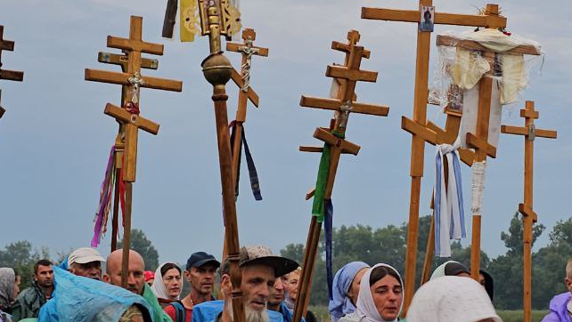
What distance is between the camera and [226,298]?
5776 millimetres

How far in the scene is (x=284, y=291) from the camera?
10.00 m

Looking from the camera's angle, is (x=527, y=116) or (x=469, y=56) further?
(x=527, y=116)

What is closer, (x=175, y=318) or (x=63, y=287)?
(x=63, y=287)

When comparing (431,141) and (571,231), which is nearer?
(431,141)

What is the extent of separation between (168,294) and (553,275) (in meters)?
34.1

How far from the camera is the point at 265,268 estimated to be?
19.6 ft

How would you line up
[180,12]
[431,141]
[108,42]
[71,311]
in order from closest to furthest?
[71,311], [180,12], [431,141], [108,42]

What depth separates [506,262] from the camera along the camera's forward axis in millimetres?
40542

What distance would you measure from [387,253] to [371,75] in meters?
52.5

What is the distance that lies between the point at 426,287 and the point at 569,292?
349cm

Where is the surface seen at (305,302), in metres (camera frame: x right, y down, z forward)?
(0.12, 0.88, 7.51)

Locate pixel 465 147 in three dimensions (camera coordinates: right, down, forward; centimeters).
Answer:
(124, -10, 832)

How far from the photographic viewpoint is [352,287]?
8.52 metres

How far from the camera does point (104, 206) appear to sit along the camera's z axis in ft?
31.9

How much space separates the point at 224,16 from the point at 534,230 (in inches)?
261

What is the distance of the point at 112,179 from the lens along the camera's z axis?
31.5 ft

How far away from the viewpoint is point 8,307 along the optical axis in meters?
11.0

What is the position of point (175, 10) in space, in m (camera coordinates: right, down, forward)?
(-0.52, -0.71, 5.81)

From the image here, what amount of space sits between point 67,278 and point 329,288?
4.07 m

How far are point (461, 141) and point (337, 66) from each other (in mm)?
1100

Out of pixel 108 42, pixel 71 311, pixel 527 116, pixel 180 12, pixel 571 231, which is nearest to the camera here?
pixel 71 311

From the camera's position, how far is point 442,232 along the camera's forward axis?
8.00m
